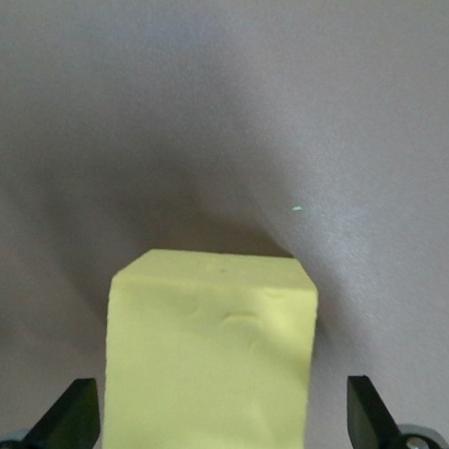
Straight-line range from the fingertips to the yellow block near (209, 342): 5.1 centimeters.
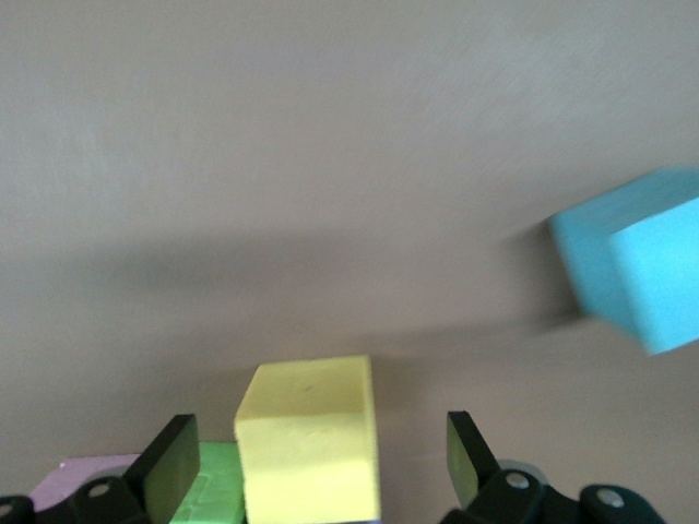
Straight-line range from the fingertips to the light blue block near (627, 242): 14.3 centimeters.
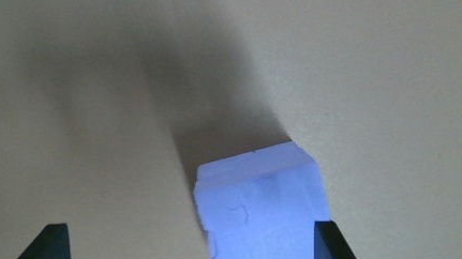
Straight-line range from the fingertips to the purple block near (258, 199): 4.1 centimeters.
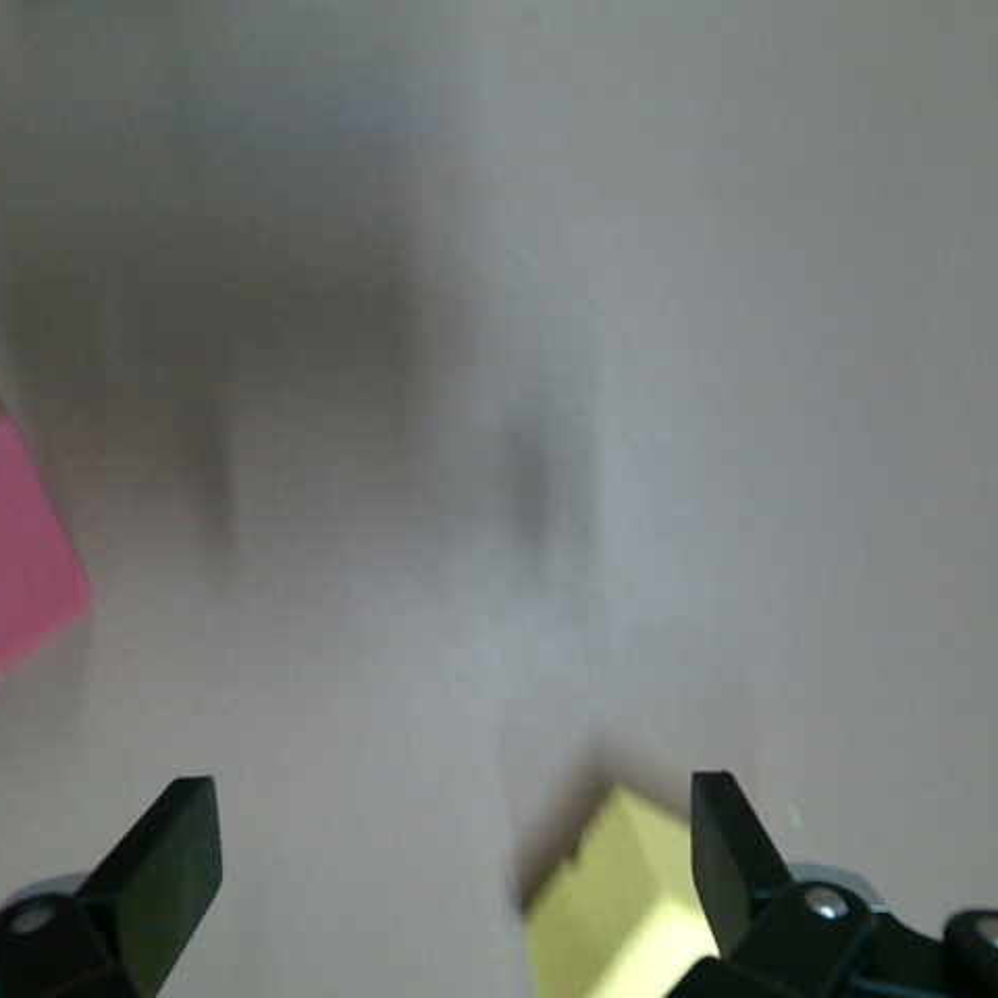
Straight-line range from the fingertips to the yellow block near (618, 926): 8.9 centimeters.
